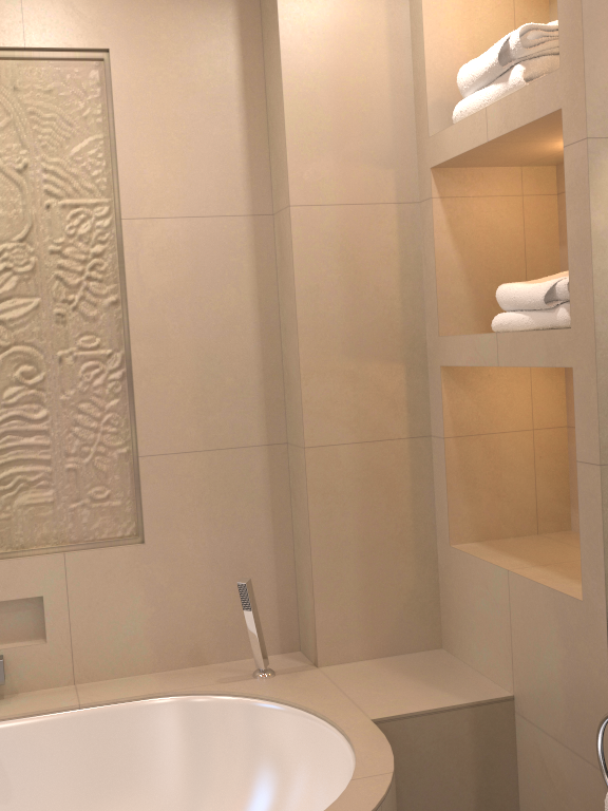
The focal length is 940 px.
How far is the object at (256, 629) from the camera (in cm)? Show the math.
Opposite edges: (240, 581), (265, 678)
Actual span ≈ 26.6 cm
Span in pixels = √((265 - 240)² + (678 - 581)²) = 100 px
Depth = focal length · actual span / span in pixels = 940 · 26.6 / 100 = 250.0 cm
